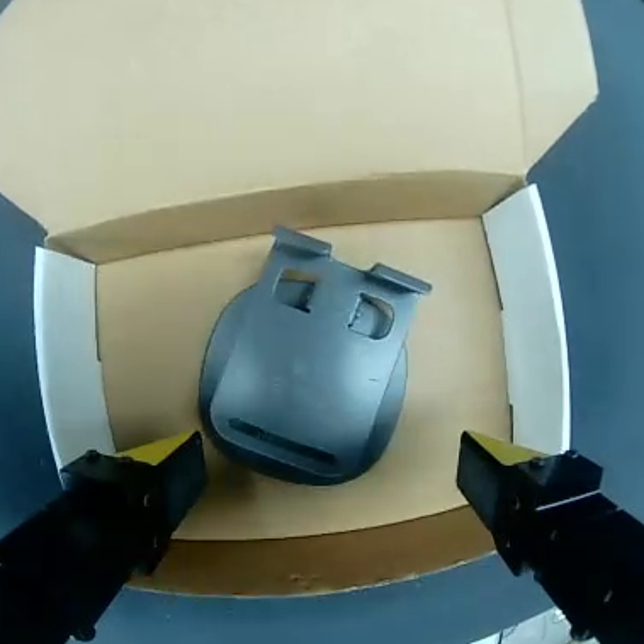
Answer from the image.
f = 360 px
Tell me how wide the dark grey metal phone stand is. Give it in cm. Answer in JSON.
=> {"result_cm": 8.5}
how far the box at (342, 68) from the dark grey metal phone stand at (305, 369)
Give it in cm. Answer in JSON.
=> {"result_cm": 10.6}
Compare the dark grey metal phone stand with the box at (342, 68): which one is closer to the camera? Answer in JSON.
=> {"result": "box"}
